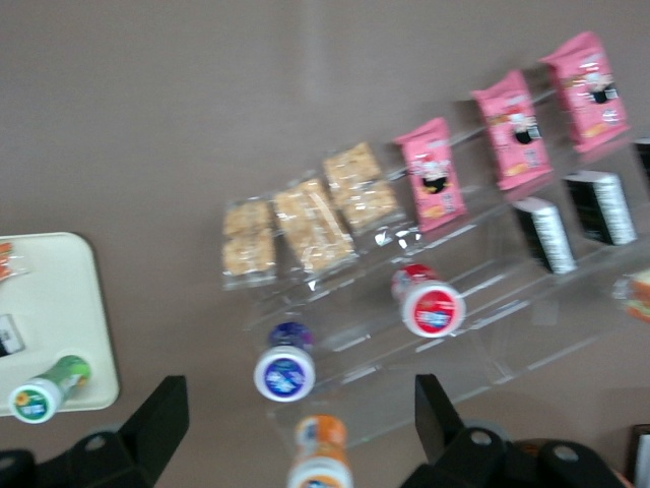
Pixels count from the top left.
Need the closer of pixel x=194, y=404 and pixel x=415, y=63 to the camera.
Pixel x=415, y=63 is nearer the lens.

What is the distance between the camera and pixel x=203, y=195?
I'd estimate 52.0 cm.

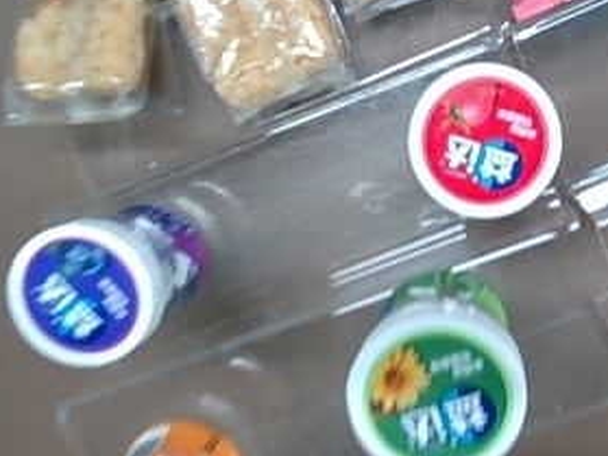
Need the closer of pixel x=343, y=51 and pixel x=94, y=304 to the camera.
Pixel x=94, y=304 is nearer the lens.

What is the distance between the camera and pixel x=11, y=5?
I'd estimate 50.1 cm.

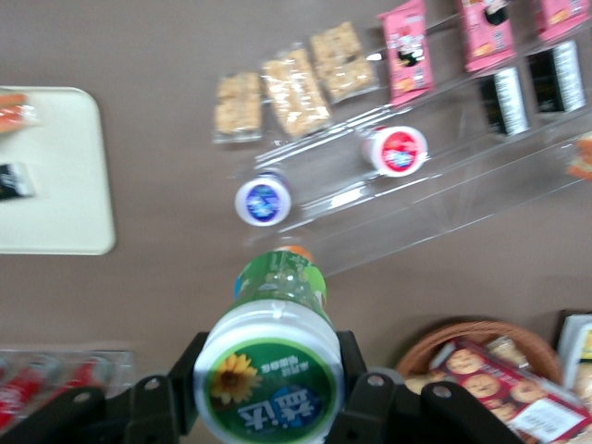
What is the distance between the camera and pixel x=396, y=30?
I'd estimate 45.1 cm.

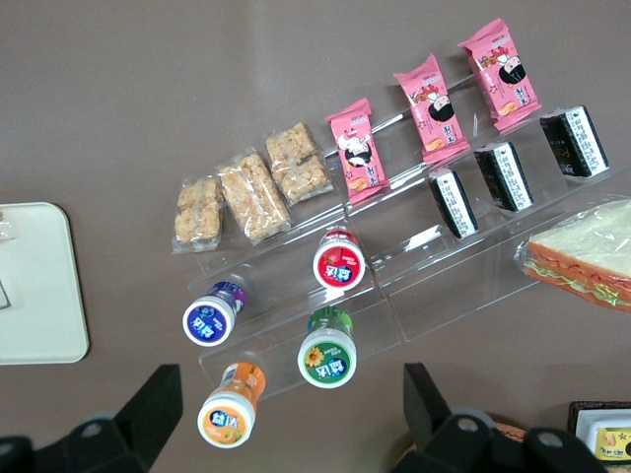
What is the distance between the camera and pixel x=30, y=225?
I'd estimate 59.4 cm.

